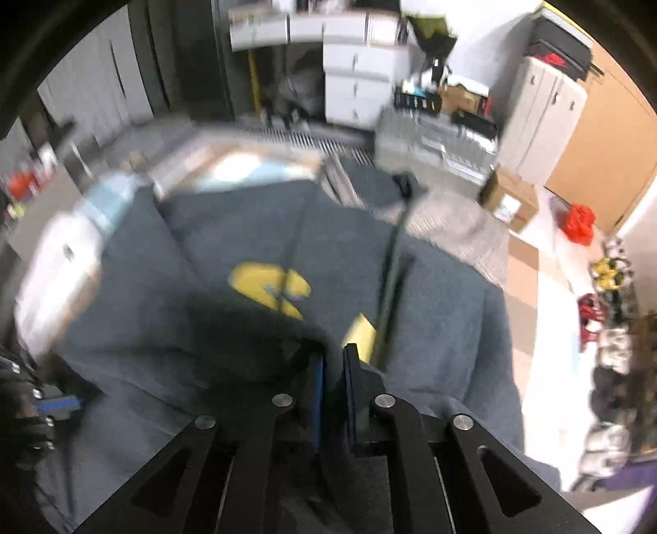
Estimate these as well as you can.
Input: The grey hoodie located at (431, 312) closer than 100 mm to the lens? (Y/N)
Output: N
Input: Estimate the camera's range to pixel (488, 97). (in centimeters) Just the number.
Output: 72.2
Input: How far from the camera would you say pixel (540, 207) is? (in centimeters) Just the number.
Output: 95.5
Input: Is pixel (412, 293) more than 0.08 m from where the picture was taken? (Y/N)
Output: Y
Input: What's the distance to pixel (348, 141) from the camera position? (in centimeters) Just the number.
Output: 111.9
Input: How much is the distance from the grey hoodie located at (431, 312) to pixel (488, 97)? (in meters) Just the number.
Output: 1.133
